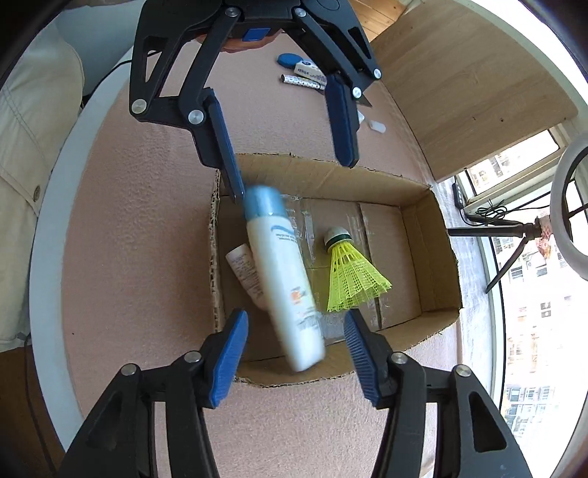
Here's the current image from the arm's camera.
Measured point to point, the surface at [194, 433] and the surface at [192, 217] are 225 mm apart.
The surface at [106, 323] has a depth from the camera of 166 mm.
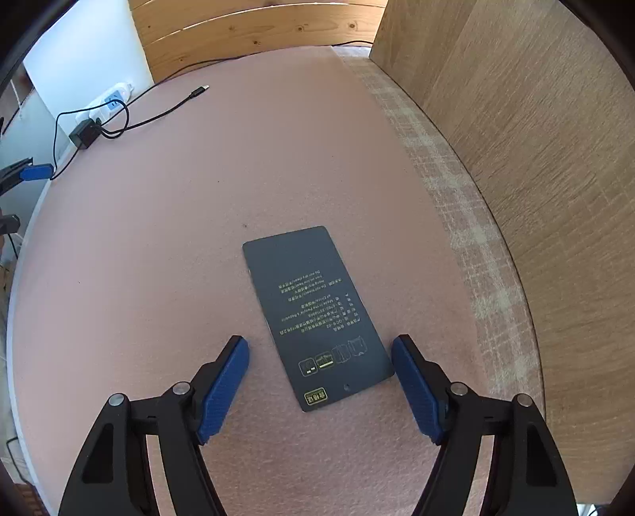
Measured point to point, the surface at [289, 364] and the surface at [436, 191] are 152 mm apart.
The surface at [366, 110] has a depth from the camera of 193 mm.
